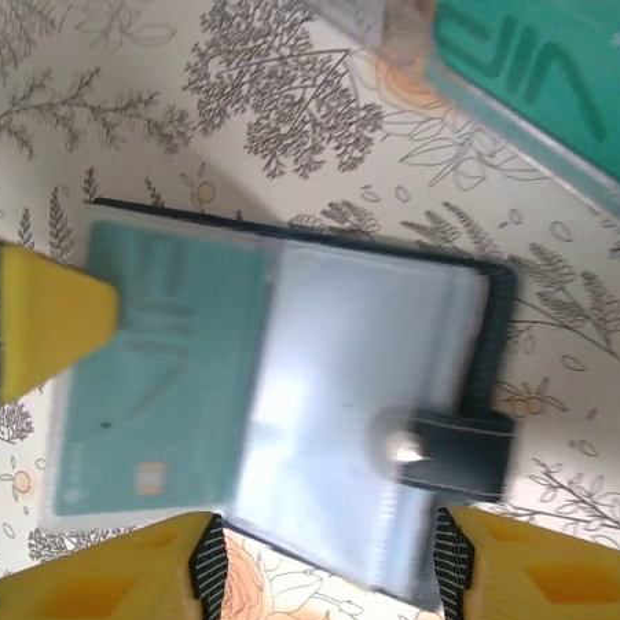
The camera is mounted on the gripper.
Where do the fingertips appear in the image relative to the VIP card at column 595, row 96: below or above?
Below.

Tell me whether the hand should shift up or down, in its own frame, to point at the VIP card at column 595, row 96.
Up.

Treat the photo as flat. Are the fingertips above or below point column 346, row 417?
Below.

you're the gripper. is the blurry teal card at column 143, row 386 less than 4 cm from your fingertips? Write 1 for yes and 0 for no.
0

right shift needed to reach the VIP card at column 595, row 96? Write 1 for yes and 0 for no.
1

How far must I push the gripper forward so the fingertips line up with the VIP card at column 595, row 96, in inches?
2.2 in.

